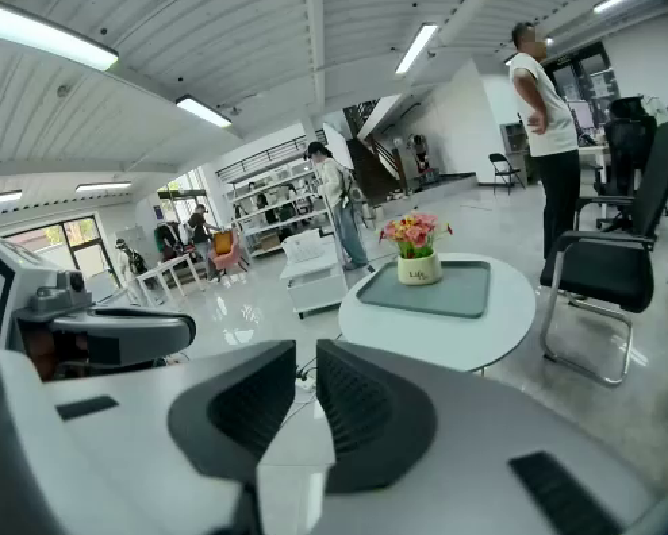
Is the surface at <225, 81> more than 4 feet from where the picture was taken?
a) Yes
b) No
a)
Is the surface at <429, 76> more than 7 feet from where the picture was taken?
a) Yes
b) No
a)
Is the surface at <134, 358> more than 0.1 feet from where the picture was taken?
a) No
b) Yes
b)
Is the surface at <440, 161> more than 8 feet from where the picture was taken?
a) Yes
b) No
a)
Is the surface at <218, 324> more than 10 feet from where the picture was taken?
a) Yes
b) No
b)
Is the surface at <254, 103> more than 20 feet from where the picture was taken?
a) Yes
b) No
b)
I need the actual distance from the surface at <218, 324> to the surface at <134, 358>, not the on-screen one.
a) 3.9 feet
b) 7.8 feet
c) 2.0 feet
b)
